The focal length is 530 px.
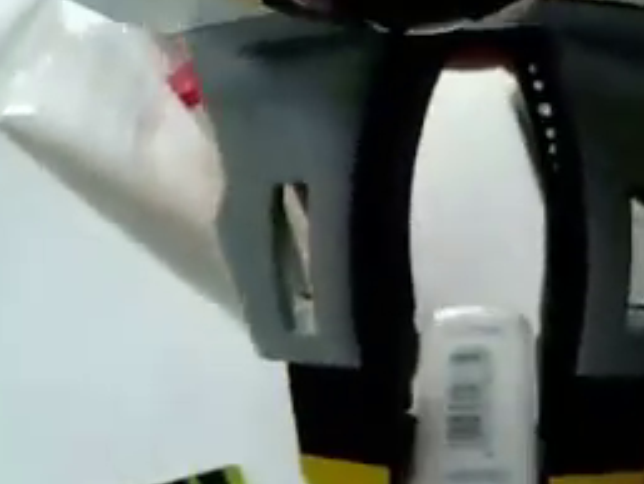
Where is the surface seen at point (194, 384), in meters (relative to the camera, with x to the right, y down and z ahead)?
(-0.067, 0.068, 0.258)

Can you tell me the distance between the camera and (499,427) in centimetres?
10.9

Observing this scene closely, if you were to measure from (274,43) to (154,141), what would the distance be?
75 mm

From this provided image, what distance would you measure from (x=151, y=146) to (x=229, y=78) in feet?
0.214

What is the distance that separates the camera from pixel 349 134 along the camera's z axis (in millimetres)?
78

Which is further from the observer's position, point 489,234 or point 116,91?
point 489,234

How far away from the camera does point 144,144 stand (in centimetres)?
13.4

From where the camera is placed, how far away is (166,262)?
154mm

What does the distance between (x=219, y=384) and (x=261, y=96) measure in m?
0.199

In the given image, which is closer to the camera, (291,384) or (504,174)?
(291,384)

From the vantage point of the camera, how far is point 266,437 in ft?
0.754

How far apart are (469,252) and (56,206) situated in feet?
1.068

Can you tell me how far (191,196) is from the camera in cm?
14.7

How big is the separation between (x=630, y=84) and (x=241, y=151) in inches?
2.29

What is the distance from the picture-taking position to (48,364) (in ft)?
1.019

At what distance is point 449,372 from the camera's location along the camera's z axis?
12.3 centimetres

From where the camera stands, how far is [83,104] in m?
0.116

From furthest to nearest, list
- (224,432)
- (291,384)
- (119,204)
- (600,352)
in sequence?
(224,432)
(119,204)
(291,384)
(600,352)

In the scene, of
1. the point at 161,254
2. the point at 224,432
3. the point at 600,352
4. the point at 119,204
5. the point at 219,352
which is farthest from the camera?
the point at 219,352

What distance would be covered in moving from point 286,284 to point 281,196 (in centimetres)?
1.5

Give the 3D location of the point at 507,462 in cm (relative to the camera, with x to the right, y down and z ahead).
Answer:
(3.9, 4.7, 10.3)

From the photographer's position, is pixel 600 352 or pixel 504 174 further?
pixel 504 174

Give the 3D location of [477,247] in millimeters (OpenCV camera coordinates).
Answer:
(72, 2, 241)
